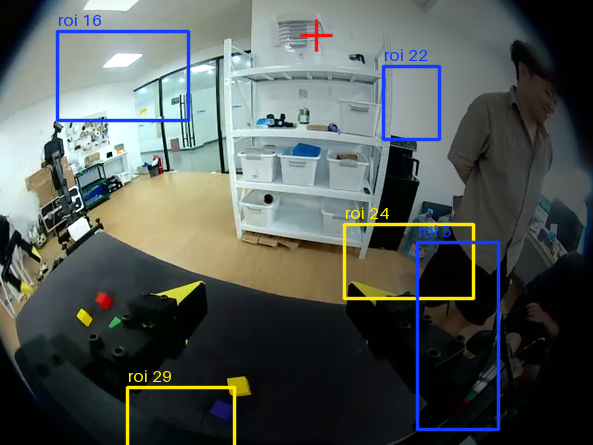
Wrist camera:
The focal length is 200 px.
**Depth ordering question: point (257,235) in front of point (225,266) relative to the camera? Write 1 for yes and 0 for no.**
0

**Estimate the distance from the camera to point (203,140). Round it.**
Approx. 11 feet.

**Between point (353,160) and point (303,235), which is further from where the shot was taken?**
Point (303,235).

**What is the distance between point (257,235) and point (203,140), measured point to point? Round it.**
Approx. 9 feet.

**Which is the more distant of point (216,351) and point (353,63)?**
Point (353,63).

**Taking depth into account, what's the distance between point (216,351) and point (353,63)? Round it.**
Approx. 5 feet.

